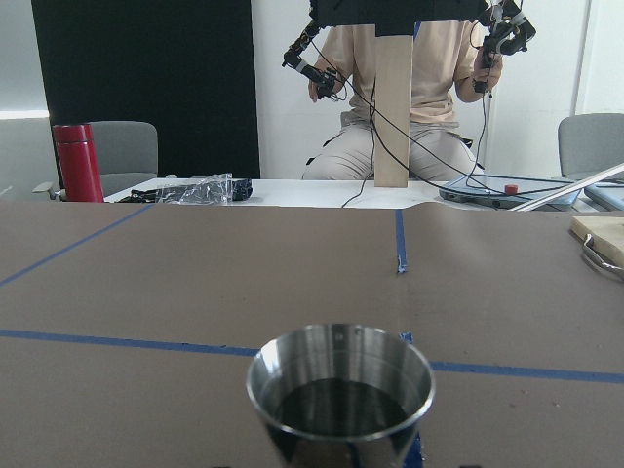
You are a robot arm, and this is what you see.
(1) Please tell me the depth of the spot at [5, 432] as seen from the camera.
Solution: 26.1 centimetres
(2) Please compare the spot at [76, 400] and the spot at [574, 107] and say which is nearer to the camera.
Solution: the spot at [76, 400]
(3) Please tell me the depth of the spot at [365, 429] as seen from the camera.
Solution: 13.1 centimetres
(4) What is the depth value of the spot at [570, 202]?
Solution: 98.8 centimetres
